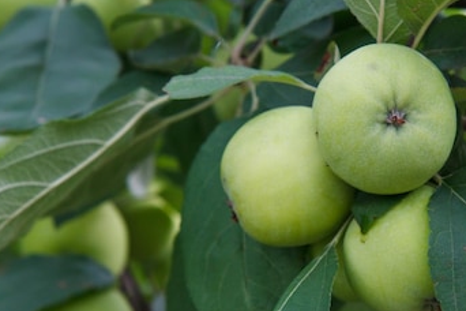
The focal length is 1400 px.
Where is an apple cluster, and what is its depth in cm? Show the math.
Position in the image: (344, 158)
Opposite edges: (352, 52), (354, 298)
Apparent size = sqrt((354 - 352)**2 + (298 - 52)**2) = 246 px
Physical size ~ 9.6 cm
Depth = focal length * physical size / apparent size = 1400 * 9.6 / 246 = 54.6 cm
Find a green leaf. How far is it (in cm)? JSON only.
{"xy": [49, 173], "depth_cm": 63.2}
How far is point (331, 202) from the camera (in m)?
0.568
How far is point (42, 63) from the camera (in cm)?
77.0
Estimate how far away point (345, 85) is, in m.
0.540
